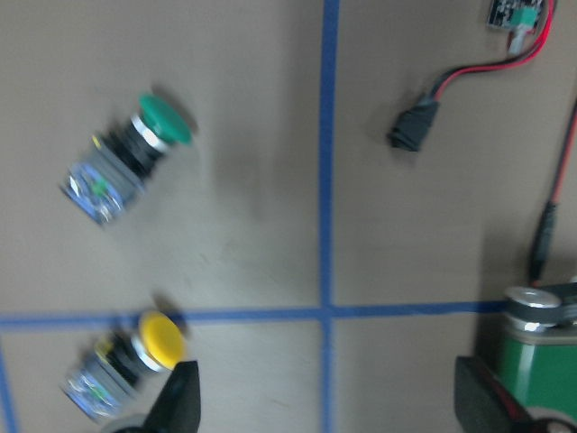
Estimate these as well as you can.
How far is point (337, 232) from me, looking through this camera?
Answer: Approx. 11.9 inches.
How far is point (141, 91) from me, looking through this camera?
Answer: Approx. 10.6 inches.
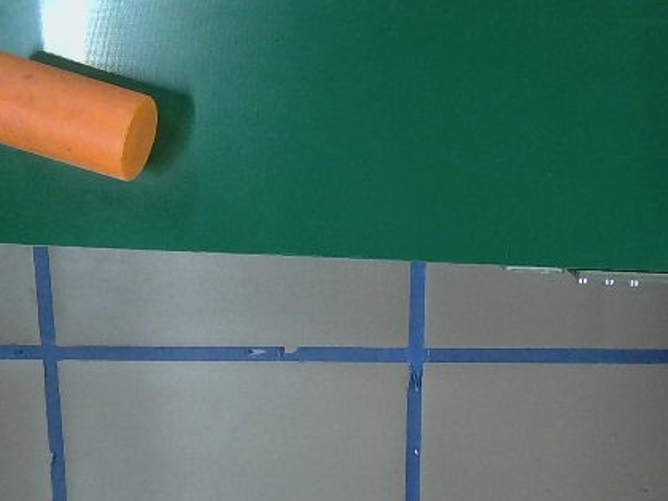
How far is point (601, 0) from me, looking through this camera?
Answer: Approx. 14.8 inches.
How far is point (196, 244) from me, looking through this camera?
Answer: Approx. 16.3 inches.
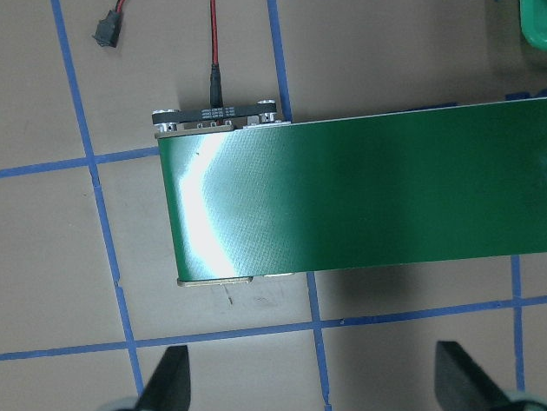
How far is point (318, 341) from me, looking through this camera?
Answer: Approx. 19.8 inches.
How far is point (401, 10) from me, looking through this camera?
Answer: Approx. 17.0 inches.
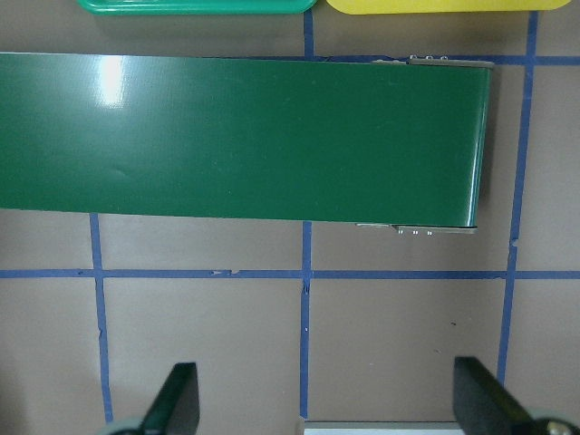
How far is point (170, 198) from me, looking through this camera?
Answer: Approx. 16.1 inches.
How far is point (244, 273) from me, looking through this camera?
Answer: Approx. 19.5 inches.
